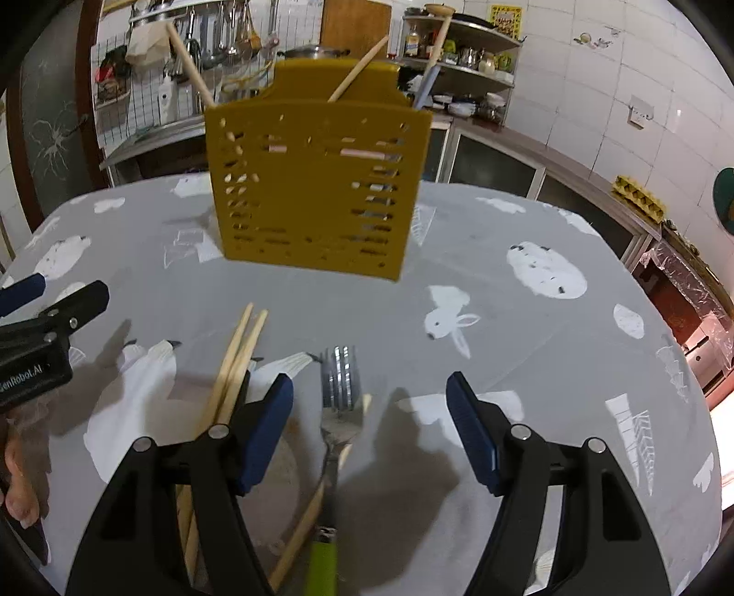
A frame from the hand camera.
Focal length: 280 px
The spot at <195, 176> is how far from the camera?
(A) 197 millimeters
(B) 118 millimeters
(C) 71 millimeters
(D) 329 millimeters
D
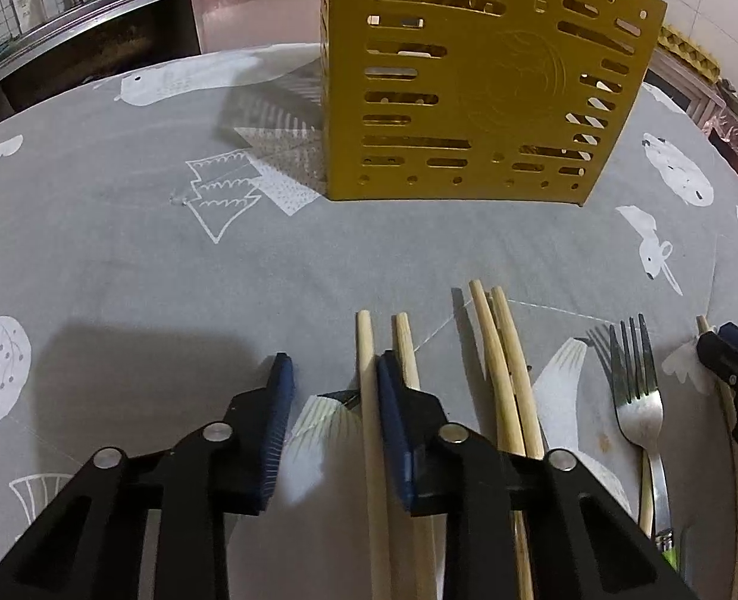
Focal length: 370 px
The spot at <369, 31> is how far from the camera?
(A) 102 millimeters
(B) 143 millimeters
A
